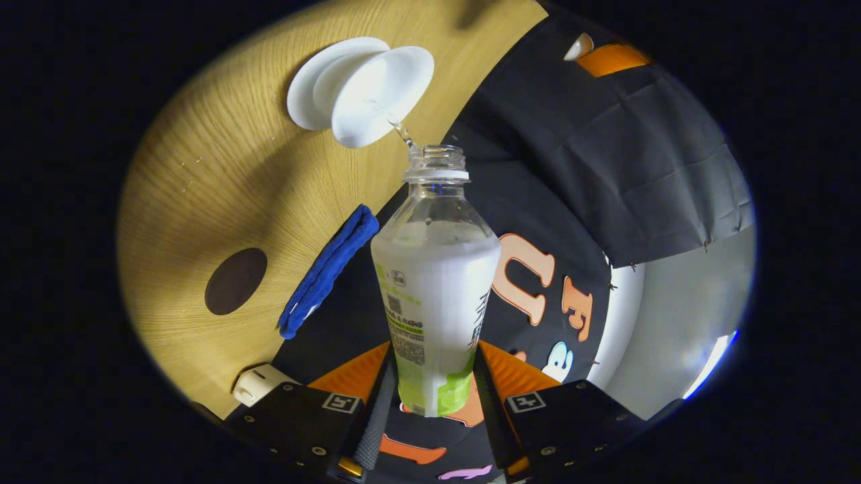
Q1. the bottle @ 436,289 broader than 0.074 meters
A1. No.

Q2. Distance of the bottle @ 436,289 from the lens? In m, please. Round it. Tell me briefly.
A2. From the lens, the bottle @ 436,289 is about 0.08 meters away.

